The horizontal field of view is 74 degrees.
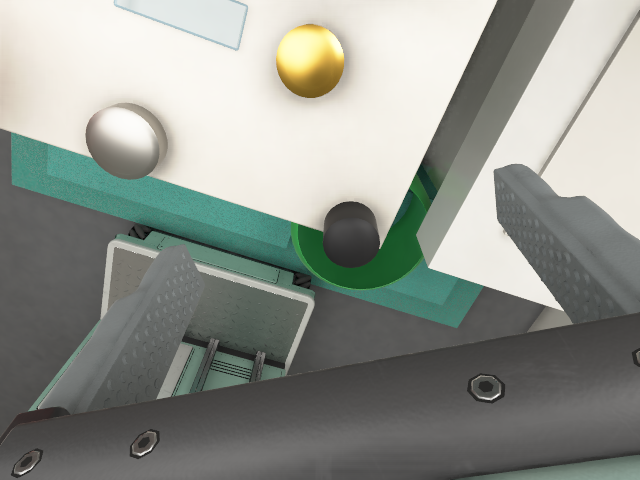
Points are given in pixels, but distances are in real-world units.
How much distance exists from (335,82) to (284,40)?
33 millimetres

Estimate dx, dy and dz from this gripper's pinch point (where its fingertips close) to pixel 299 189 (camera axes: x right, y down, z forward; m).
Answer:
(-0.020, -0.030, 0.124)

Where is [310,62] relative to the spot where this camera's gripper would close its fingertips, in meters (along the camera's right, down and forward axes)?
(-0.011, -0.090, 0.067)

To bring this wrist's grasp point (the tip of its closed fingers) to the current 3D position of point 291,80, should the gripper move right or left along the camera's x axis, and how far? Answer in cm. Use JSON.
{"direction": "left", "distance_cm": 2.1}

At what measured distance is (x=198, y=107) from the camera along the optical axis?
25.4cm

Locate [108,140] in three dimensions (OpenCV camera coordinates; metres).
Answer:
(-0.125, -0.059, 0.249)

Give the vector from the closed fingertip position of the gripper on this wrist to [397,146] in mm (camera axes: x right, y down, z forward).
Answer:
(42, -55, 109)

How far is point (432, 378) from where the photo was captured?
60mm

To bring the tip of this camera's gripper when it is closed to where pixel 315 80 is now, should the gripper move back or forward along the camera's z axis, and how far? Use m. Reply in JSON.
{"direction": "forward", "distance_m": 0.071}

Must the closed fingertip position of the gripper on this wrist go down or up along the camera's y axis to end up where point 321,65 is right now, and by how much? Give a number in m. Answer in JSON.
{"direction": "up", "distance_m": 0.088}

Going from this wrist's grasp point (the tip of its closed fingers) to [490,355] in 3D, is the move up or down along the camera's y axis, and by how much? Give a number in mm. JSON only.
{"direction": "down", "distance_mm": 20}

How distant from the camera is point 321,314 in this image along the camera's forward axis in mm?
1399

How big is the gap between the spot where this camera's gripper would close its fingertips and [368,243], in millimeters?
110

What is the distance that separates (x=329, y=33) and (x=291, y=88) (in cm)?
3.4

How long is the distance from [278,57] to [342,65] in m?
0.034

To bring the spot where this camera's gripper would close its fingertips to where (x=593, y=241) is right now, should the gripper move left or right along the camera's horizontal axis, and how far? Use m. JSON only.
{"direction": "right", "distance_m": 0.055}

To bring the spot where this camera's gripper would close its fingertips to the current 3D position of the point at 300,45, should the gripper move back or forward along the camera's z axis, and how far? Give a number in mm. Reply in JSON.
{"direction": "forward", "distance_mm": 64}

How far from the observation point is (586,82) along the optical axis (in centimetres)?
55.6

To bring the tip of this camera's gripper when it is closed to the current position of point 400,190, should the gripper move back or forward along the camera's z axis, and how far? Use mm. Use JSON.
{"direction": "forward", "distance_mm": 122}

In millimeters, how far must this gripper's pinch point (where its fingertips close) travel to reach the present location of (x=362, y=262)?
118
